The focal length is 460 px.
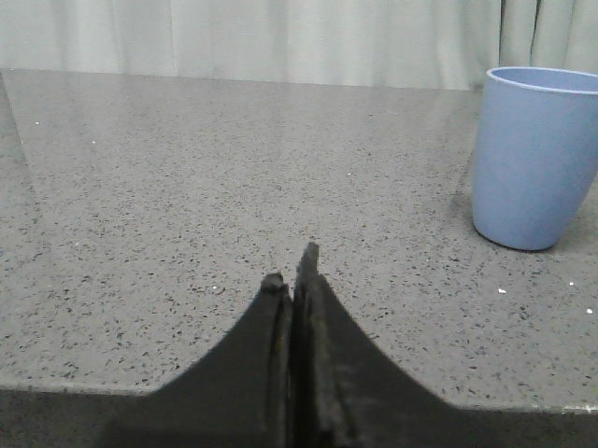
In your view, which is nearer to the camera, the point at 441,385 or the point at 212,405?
the point at 212,405

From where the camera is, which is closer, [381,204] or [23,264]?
[23,264]

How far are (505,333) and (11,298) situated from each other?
250mm

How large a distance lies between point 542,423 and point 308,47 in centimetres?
65.7

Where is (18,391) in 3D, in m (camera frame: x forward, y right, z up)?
(0.187, -0.114, -0.076)

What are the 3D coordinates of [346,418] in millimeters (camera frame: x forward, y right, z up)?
(62, 6, -29)

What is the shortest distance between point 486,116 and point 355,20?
49.6 cm

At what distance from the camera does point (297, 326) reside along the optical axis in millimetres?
108

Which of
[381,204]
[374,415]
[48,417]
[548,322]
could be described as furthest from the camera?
[381,204]

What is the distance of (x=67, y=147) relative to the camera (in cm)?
43.8

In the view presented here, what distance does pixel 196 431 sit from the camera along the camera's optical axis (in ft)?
0.18

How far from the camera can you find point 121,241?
291mm

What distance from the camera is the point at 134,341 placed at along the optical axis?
0.696 ft

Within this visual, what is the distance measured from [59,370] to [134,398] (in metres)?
0.04

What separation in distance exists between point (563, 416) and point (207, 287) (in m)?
0.17

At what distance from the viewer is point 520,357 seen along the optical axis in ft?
0.70

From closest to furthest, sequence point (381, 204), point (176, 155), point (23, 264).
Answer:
point (23, 264) < point (381, 204) < point (176, 155)

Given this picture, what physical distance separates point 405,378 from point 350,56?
2.385ft

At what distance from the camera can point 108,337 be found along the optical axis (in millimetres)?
214

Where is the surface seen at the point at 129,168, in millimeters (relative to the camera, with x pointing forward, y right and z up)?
(399, -148, 30)

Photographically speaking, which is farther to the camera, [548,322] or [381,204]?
[381,204]

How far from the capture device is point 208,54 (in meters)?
0.74

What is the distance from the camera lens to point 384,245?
0.30 m
